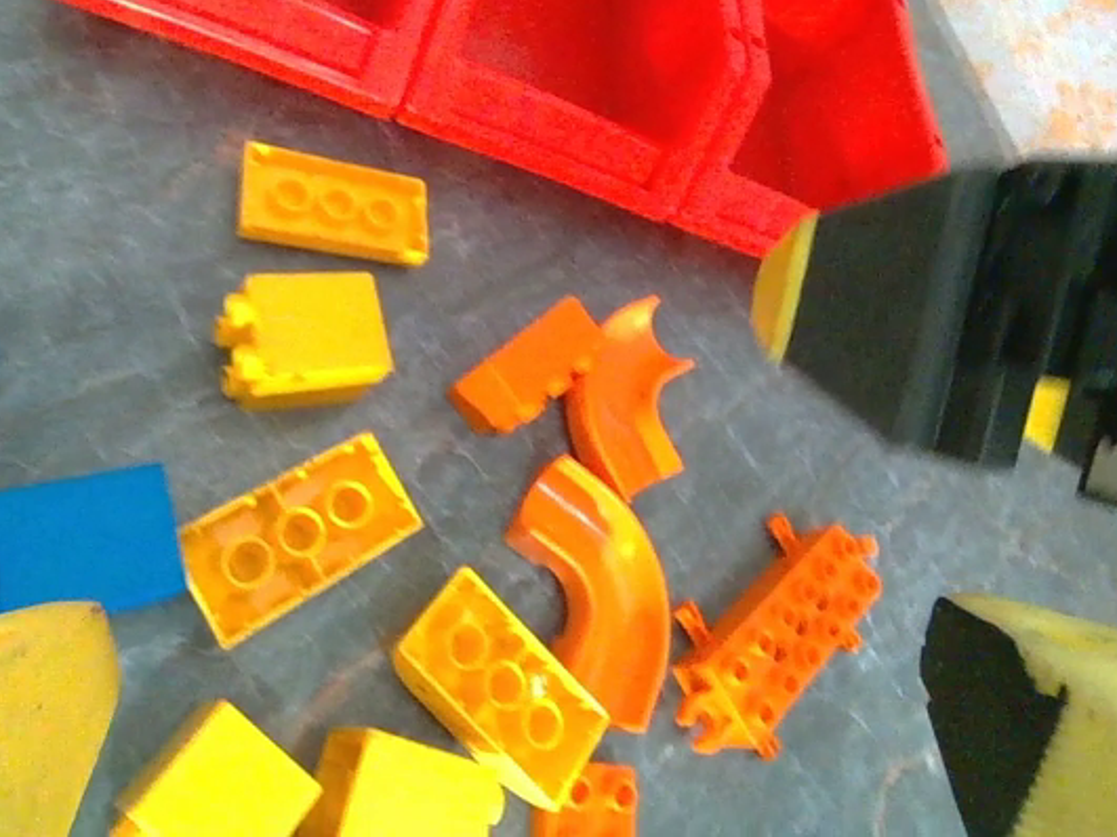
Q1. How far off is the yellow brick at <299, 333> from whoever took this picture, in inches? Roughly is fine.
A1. 9 in

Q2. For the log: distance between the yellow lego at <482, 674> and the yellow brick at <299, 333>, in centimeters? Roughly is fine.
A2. 11 cm

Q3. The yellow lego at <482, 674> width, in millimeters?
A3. 35 mm

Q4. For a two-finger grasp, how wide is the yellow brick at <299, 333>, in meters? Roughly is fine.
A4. 0.05 m

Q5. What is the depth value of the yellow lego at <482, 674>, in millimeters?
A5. 234 mm

